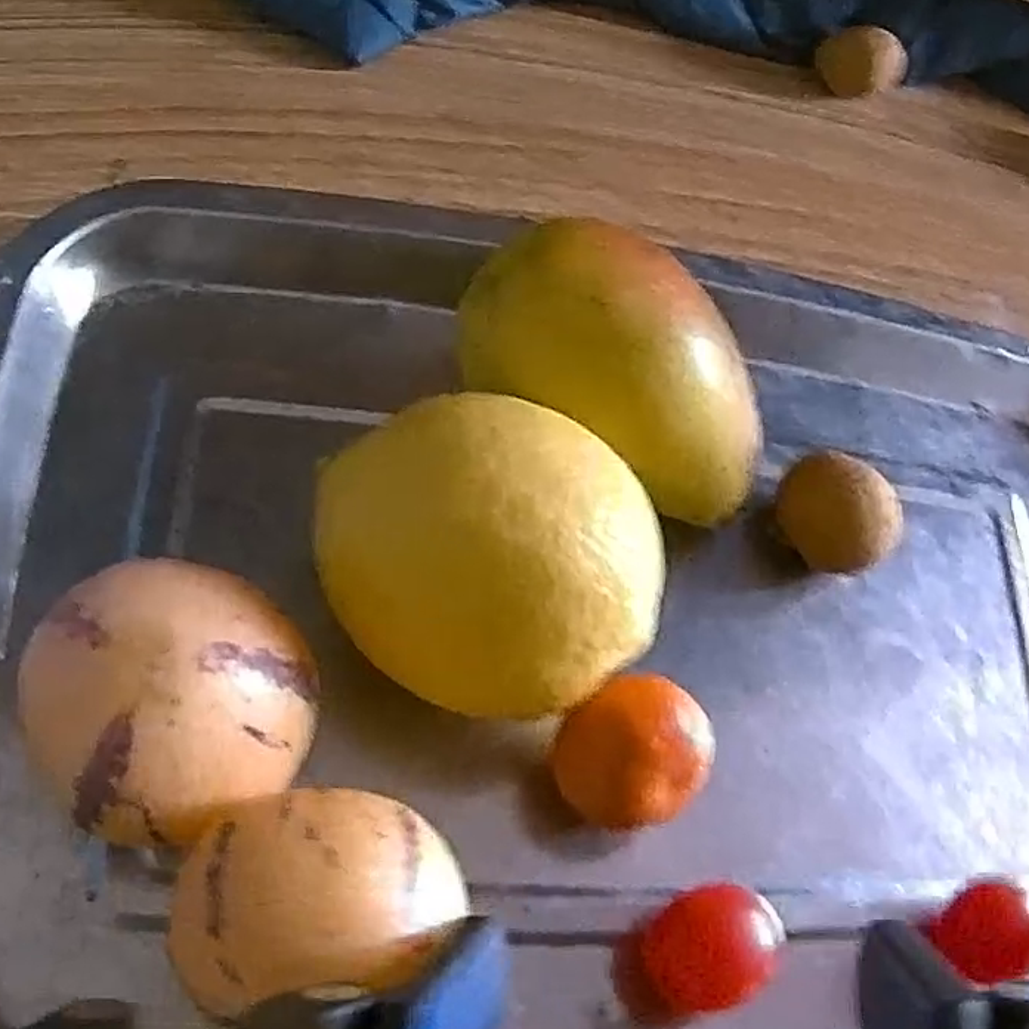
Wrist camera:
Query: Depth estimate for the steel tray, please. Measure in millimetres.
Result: 215 millimeters
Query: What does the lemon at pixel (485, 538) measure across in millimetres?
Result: 56 millimeters
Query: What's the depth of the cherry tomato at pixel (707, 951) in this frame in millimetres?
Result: 194 millimeters
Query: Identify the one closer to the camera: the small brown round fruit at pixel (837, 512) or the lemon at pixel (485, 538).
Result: the lemon
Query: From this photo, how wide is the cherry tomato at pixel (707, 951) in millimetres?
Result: 27 millimeters
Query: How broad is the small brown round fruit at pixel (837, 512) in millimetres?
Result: 29 millimeters
